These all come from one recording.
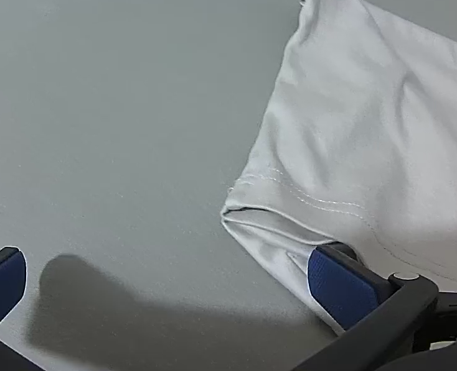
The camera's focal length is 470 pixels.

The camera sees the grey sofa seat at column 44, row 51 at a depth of 244 millimeters.
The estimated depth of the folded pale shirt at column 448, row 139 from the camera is 262 millimeters.
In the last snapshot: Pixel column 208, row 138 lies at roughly 233 millimeters from the camera.
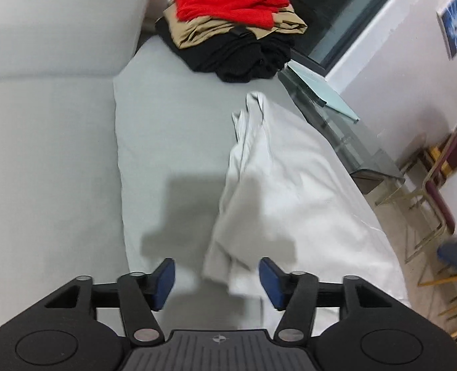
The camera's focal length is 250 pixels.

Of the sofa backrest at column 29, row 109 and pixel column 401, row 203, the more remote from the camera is pixel column 401, row 203.
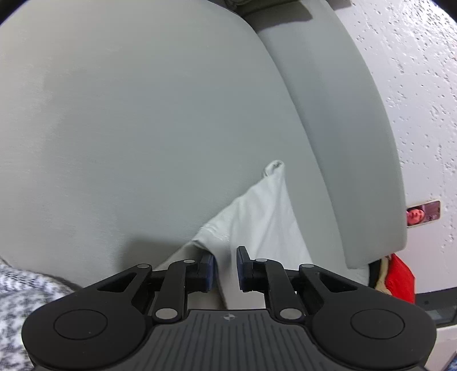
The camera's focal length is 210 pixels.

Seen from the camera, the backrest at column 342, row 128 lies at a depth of 483 millimeters.
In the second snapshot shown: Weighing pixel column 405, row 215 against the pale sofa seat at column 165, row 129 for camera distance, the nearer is the pale sofa seat at column 165, row 129.
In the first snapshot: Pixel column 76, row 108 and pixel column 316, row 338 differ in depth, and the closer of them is pixel column 316, row 338.
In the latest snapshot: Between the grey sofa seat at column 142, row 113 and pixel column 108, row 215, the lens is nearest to pixel column 108, row 215.
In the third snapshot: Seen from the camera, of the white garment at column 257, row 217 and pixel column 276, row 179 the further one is pixel column 276, row 179.
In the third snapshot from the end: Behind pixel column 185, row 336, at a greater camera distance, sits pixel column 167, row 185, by 37 millimeters.
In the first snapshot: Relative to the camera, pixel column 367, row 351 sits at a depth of 75 millimeters.
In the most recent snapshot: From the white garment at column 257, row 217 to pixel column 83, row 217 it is 178 millimeters.
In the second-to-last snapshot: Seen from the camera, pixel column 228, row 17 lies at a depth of 318 millimeters.
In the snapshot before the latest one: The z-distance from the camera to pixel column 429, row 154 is 1764 millimeters.
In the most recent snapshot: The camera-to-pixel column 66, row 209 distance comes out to 108 millimeters.
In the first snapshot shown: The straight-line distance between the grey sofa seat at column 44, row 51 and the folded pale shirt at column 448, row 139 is 249 millimeters.
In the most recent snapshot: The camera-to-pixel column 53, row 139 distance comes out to 105 millimeters.
